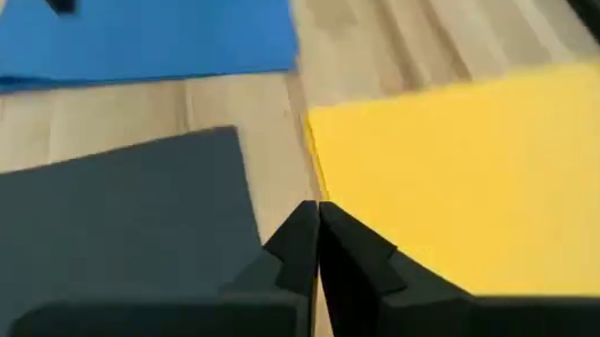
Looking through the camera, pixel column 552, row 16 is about 0.39 m away.
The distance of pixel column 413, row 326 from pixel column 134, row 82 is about 0.36 m.
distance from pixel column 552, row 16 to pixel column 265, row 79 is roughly 0.31 m
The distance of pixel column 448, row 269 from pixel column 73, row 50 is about 0.40 m.
